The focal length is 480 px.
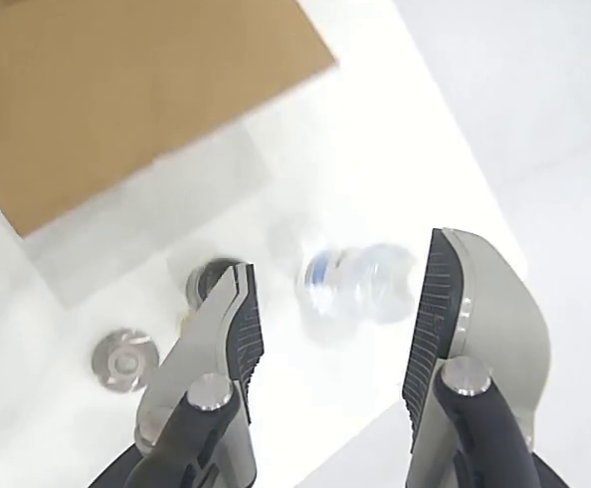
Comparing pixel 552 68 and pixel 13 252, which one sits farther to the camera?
pixel 552 68

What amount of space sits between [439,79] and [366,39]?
0.913m

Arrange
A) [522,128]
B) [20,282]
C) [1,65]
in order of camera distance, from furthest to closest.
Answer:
[522,128] → [20,282] → [1,65]

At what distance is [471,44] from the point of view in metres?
1.435

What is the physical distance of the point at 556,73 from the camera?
5.073 feet

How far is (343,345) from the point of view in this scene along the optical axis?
518 millimetres

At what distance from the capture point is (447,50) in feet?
4.595

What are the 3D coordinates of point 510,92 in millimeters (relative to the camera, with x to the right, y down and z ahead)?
(670, -455, 1469)

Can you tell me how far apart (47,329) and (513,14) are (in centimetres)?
162.2

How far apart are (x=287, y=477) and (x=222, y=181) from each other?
0.980ft

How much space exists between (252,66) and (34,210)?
16.3 cm

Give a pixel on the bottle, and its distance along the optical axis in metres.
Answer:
(359, 287), 0.377 metres

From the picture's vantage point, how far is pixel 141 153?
1.004 feet

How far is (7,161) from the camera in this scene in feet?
0.934

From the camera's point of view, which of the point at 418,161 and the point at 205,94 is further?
the point at 418,161

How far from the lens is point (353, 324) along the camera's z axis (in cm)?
52.4

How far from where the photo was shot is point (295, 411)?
49.4cm

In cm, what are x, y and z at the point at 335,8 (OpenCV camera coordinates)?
(4.5, -26.2, 55.4)
